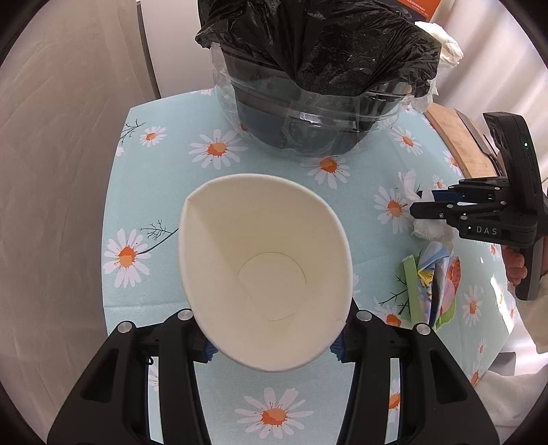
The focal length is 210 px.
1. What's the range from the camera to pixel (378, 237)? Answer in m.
Approx. 0.210 metres
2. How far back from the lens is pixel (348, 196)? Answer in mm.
Approx. 225 millimetres
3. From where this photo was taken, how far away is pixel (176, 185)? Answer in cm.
Approx. 20.9 centimetres
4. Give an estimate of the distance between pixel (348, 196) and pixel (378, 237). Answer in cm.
Approx. 5.7 centimetres
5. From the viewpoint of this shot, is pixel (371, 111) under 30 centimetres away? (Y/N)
Y
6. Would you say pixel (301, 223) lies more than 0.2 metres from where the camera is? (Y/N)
N
